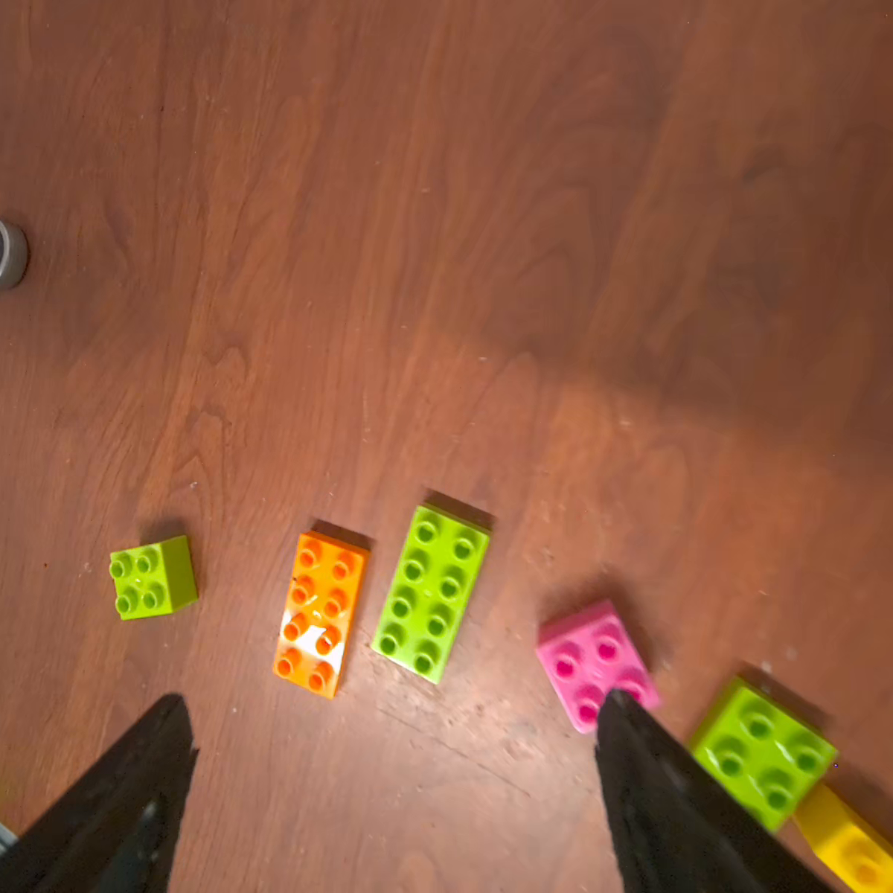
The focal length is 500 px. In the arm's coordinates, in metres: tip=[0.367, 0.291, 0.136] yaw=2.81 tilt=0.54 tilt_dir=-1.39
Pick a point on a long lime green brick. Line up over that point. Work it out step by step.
Long lime green brick: at (443, 553)
Spot straight below the gripper: (486, 568)
Gap right in the picture ≈ -0.016 m
Gap up in the picture ≈ 0.007 m
Picture right, in the arm's axes = (cos(yaw), sin(yaw)) = (cos(2.81), sin(2.81)) = (-0.946, 0.326)
Picture up, in the arm's axes = (-sin(yaw), cos(yaw)) = (-0.326, -0.946)
Move = gap right × picture right + gap up × picture up = -0.016 × (-0.946, 0.326) + 0.007 × (-0.326, -0.946) = (0.013, -0.012) m
New position = tip + move = (0.367, 0.291) + (0.013, -0.012) = (0.380, 0.279) m
Distance to move = √(0.013² + (-0.012)²) = 0.018 m
Lined up to begin with (within 0.02 m)? 0.018 < 0.02, so yes
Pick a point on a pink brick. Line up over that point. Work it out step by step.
Pink brick: at (587, 653)
Spot straight below the gripper: (486, 568)
Gap right in the picture ≈ 0.039 m
Gap up in the picture ≈ -0.021 m
Picture right, in the arm's axes = (cos(yaw), sin(yaw)) = (cos(2.81), sin(2.81)) = (-0.946, 0.326)
Picture up, in the arm's axes = (-sin(yaw), cos(yaw)) = (-0.326, -0.946)
Move = gap right × picture right + gap up × picture up = 0.039 × (-0.946, 0.326) + (-0.021) × (-0.326, -0.946) = (-0.030, 0.033) m
New position = tip + move = (0.367, 0.291) + (-0.030, 0.033) = (0.337, 0.324) m
Distance to move = √((-0.030)² + 0.033²) = 0.045 m
Lined up to begin with (within 0.02 m)? 0.045 ≥ 0.02, so no
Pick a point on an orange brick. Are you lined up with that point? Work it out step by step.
Orange brick: at (329, 565)
Spot straight below the gripper: (486, 568)
Gap right in the picture ≈ -0.069 m
Gap up in the picture ≈ -0.002 m
Picture right, in the arm's axes = (cos(yaw), sin(yaw)) = (cos(2.81), sin(2.81)) = (-0.946, 0.326)
Picture up, in the arm's axes = (-sin(yaw), cos(yaw)) = (-0.326, -0.946)
Move = gap right × picture right + gap up × picture up = -0.069 × (-0.946, 0.326) + (-0.002) × (-0.326, -0.946) = (0.066, -0.021) m
New position = tip + move = (0.367, 0.291) + (0.066, -0.021) = (0.433, 0.270) m
Distance to move = √(0.066² + (-0.021)²) = 0.069 m
Lined up (within 0.02 m)? 0.069 ≥ 0.02, so no
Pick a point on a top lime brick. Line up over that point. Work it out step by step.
Top lime brick: at (756, 749)
Spot straight below the gripper: (486, 568)
Gap right in the picture ≈ 0.095 m
Gap up in the picture ≈ -0.050 m
Picture right, in the arm's axes = (cos(yaw), sin(yaw)) = (cos(2.81), sin(2.81)) = (-0.946, 0.326)
Picture up, in the arm's axes = (-sin(yaw), cos(yaw)) = (-0.326, -0.946)
Move = gap right × picture right + gap up × picture up = 0.095 × (-0.946, 0.326) + (-0.050) × (-0.326, -0.946) = (-0.074, 0.078) m
New position = tip + move = (0.367, 0.291) + (-0.074, 0.078) = (0.293, 0.369) m
Distance to move = √((-0.074)² + 0.078²) = 0.108 m
Lined up to begin with (within 0.02 m)? 0.108 ≥ 0.02, so no
